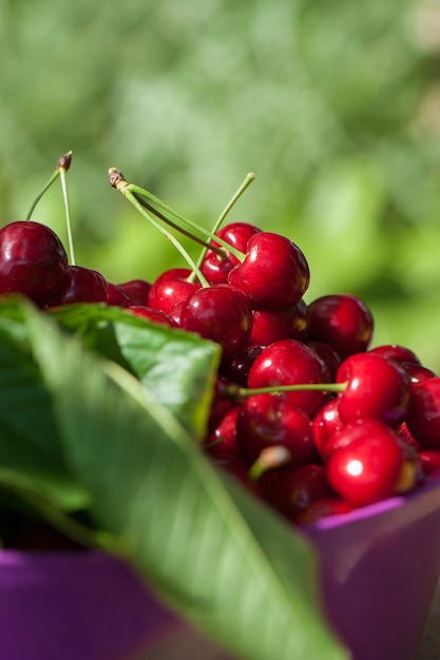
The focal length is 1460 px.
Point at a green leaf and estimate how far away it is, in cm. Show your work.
Pixel: (152, 357)
Edges: (65, 307), (211, 398)
Size in the image = √((211 − 65)² + (398 − 307)²) = 172 px
True size ≈ 4.2 cm
Distance from the camera = focal length × true size ÷ size in the image = 1460 × 4.2 ÷ 172 = 35.7 cm
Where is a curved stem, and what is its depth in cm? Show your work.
Pixel: (144, 212)
Edges: (109, 170), (208, 286)
Size in the image = √((208 − 109)² + (286 − 170)²) = 153 px
True size ≈ 4.6 cm
Distance from the camera = focal length × true size ÷ size in the image = 1460 × 4.6 ÷ 153 = 43.9 cm
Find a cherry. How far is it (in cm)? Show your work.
Pixel: (369, 463)
Edges: (327, 443), (415, 482)
Size in the image = √((415 − 327)² + (482 − 443)²) = 96 px
True size ≈ 2.4 cm
Distance from the camera = focal length × true size ÷ size in the image = 1460 × 2.4 ÷ 96 = 36.5 cm
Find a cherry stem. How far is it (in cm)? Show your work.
Pixel: (183, 219)
Edges: (127, 185), (243, 259)
Size in the image = √((243 − 127)² + (259 − 185)²) = 138 px
True size ≈ 4.2 cm
Distance from the camera = focal length × true size ÷ size in the image = 1460 × 4.2 ÷ 138 = 44.4 cm
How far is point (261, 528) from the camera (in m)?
0.319
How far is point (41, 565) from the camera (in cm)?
32.7
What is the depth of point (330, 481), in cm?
36.4
